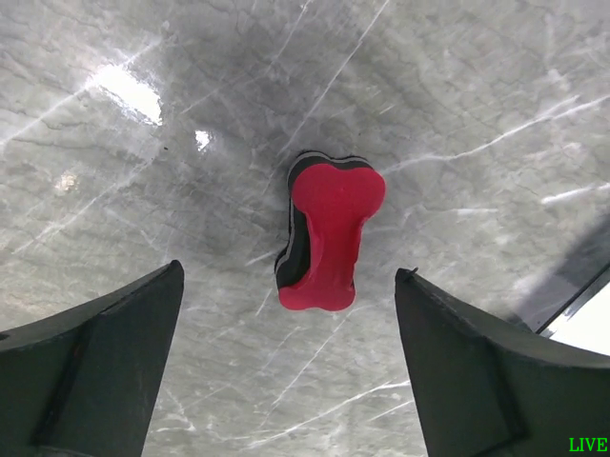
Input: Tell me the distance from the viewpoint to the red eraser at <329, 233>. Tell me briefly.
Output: Around 0.155 m.
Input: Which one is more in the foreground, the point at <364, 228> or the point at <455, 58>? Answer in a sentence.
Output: The point at <455, 58> is the nearer one.
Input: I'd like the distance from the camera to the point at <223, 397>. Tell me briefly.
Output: Depth: 0.235 m.
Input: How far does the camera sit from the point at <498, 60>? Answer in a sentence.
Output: It's roughly 0.147 m from the lens.
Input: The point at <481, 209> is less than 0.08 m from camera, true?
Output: No
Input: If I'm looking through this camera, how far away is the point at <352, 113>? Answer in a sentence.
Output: It's 0.152 m away.
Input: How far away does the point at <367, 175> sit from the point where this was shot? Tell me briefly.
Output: About 0.148 m from the camera.
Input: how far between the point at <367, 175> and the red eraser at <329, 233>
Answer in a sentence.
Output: It comes to 0.028 m.
